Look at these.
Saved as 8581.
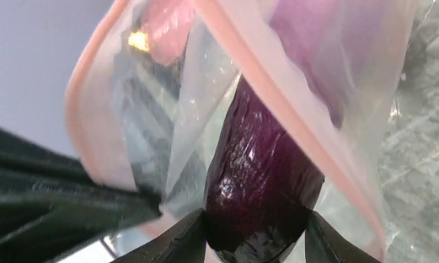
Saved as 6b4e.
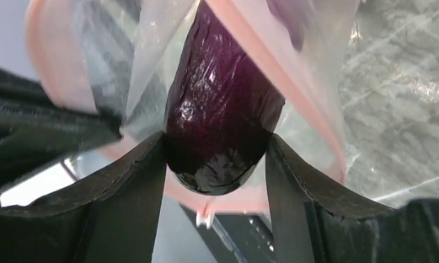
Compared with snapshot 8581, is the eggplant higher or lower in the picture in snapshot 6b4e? higher
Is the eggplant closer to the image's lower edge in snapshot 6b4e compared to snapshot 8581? no
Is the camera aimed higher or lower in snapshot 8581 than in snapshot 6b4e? higher
